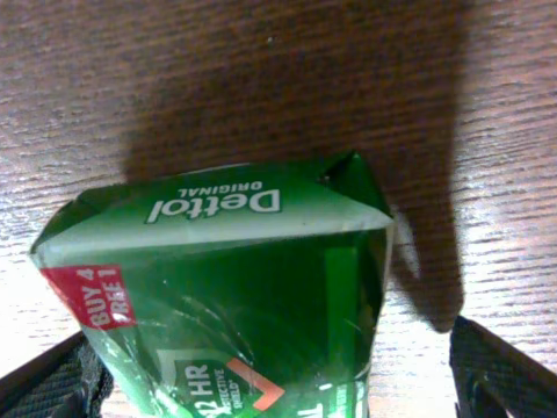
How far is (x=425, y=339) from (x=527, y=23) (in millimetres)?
79

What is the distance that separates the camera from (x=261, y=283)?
0.055 m

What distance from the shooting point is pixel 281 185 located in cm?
6.2

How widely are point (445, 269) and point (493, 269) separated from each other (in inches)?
0.46

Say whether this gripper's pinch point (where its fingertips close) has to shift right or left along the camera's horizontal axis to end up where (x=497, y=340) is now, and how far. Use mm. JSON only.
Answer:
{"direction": "right", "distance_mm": 49}

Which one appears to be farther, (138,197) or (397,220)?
(397,220)

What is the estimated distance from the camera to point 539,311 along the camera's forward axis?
0.326ft

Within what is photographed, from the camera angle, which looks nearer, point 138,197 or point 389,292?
point 138,197

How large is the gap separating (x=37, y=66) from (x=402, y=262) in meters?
0.086

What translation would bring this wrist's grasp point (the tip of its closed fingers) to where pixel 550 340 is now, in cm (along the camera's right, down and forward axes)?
(7.8, 0.2, 1.1)

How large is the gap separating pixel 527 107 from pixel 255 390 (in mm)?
70

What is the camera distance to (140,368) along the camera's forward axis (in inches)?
2.46

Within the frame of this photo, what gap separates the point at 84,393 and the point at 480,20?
99mm

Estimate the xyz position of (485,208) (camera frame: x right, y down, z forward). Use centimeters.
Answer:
(4.4, 0.0, 8.2)

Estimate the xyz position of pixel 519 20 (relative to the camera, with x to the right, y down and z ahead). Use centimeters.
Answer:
(3.9, -3.1, 6.2)

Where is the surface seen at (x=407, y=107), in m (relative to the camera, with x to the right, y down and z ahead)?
(0.024, -0.019, 0.070)

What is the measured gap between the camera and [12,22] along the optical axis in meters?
0.061

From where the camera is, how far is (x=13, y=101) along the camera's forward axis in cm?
6.9

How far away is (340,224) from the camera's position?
0.053 metres

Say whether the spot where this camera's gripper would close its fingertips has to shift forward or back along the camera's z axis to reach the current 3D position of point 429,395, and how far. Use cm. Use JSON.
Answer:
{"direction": "forward", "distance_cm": 2.5}

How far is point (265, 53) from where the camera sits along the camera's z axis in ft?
0.212

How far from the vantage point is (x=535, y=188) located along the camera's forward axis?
3.12 inches

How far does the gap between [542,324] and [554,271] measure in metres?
0.019

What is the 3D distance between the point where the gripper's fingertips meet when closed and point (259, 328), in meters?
0.040

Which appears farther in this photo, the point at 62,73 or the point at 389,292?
the point at 389,292
